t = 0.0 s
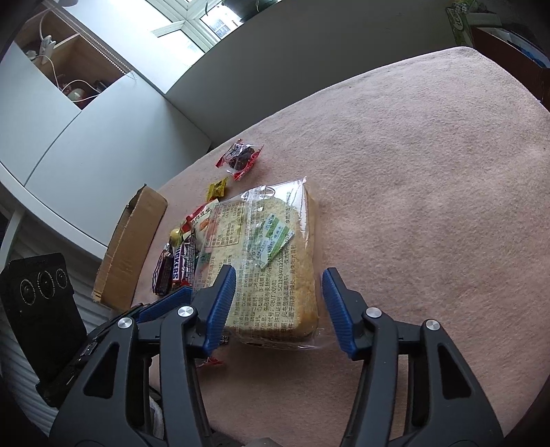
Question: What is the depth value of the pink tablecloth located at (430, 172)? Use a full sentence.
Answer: The pink tablecloth located at (430, 172) is at a depth of 119 mm.

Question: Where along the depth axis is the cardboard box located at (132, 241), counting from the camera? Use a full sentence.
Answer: The range from the camera to the cardboard box located at (132, 241) is 325 mm.

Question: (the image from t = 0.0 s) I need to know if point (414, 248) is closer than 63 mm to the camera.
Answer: No.

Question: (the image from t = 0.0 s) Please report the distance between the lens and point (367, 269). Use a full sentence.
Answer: The range from the camera to point (367, 269) is 117 mm.

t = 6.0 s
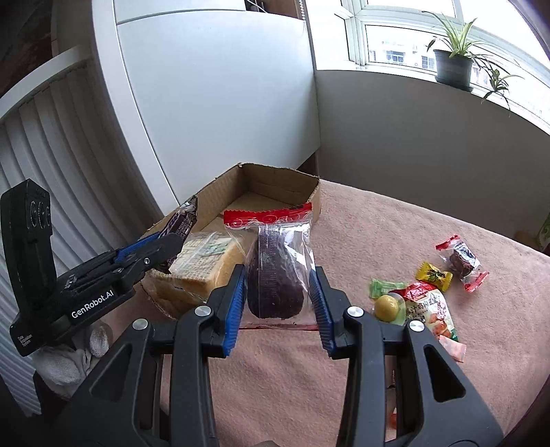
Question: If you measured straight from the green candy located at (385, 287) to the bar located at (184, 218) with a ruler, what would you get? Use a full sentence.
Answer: Taking depth into account, the green candy located at (385, 287) and the bar located at (184, 218) are 227 mm apart.

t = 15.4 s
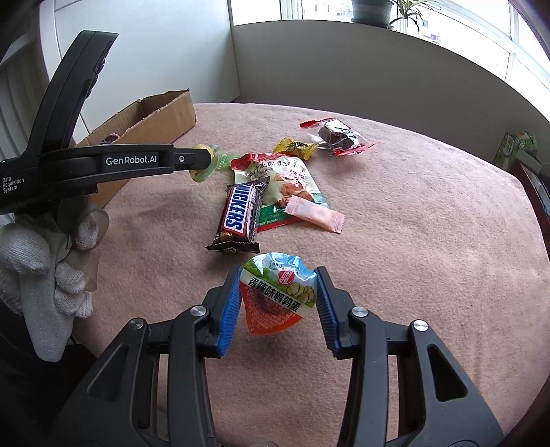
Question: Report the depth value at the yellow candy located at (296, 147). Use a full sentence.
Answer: The yellow candy located at (296, 147) has a depth from the camera of 232 mm.

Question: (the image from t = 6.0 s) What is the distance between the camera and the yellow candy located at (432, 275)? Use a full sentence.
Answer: The picture puts the yellow candy located at (432, 275) at a depth of 206 mm.

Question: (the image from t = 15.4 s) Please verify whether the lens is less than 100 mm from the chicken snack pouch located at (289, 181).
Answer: No.

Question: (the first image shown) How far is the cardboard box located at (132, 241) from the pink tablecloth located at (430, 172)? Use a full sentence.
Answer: The distance from the cardboard box located at (132, 241) to the pink tablecloth located at (430, 172) is 434 mm.

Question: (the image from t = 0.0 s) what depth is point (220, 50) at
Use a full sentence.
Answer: Along the camera's viewing axis, point (220, 50) is 542 mm out.

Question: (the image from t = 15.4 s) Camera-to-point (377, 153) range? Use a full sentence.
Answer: Point (377, 153) sits 235 mm from the camera.

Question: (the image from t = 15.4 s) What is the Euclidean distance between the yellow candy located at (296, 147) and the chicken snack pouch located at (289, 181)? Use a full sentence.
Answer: The segment joining the yellow candy located at (296, 147) and the chicken snack pouch located at (289, 181) has a length of 62 mm.

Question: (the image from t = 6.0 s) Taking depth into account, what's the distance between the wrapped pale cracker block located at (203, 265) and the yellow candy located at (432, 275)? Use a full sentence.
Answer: Taking depth into account, the wrapped pale cracker block located at (203, 265) and the yellow candy located at (432, 275) are 268 mm apart.

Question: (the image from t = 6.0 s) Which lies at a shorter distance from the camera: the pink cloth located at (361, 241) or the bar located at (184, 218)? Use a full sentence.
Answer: Of the pink cloth located at (361, 241) and the bar located at (184, 218), the shallower in depth is the bar.

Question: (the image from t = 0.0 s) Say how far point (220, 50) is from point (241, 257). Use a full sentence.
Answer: The real-world distance between point (220, 50) and point (241, 257) is approximately 745 mm.

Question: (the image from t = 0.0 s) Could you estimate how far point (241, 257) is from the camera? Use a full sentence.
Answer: Along the camera's viewing axis, point (241, 257) is 135 mm out.

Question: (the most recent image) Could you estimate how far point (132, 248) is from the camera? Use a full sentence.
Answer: From where the picture was taken, point (132, 248) is about 164 mm away.

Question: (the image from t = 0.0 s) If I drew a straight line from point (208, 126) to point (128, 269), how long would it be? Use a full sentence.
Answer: The straight-line distance between point (208, 126) and point (128, 269) is 714 mm.

